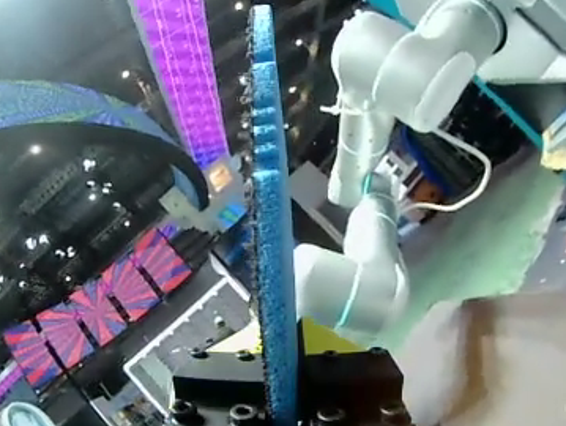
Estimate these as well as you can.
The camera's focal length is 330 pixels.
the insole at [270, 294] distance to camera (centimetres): 7.2
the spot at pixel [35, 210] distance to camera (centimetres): 465.4
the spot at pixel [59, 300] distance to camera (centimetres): 582.0
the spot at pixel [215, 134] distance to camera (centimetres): 633.4
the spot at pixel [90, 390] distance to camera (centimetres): 522.9
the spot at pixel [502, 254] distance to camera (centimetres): 225.0
